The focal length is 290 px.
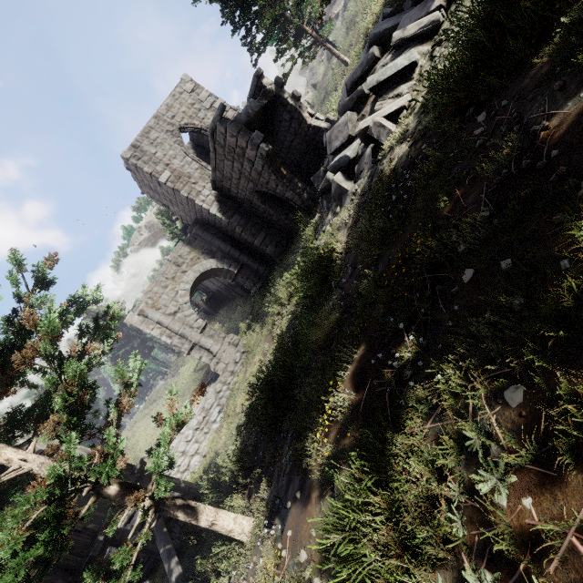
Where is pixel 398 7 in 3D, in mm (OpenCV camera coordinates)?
(2656, -7042, 7234)

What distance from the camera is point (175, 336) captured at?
1659 cm

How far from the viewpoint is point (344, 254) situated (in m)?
6.50

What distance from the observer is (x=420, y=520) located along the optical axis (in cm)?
199

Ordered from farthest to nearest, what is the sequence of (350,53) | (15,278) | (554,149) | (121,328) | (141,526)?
(121,328)
(350,53)
(141,526)
(15,278)
(554,149)

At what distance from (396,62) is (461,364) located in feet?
21.8

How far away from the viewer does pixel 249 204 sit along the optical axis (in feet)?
50.1

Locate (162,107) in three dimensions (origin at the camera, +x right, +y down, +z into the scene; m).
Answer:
(-6.90, -9.82, 15.59)

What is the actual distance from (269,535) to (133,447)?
21450 mm

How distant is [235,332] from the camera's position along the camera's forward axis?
23.9 metres

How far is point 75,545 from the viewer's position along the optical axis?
6922mm

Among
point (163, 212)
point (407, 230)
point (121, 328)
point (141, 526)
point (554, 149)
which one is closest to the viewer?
point (554, 149)

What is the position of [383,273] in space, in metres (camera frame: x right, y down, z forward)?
(1.25, -0.24, 3.99)

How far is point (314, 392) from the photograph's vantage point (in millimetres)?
4805

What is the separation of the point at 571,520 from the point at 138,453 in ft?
83.2

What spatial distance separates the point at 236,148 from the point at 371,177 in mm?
6952

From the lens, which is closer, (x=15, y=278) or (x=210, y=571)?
(x=15, y=278)

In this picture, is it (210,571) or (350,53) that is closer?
(210,571)

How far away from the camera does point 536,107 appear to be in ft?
8.45

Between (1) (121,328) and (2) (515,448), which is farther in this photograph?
(1) (121,328)

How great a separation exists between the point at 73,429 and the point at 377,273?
201 inches

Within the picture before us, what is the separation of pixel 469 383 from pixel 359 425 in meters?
1.32

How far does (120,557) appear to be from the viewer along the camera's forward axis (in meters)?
4.10
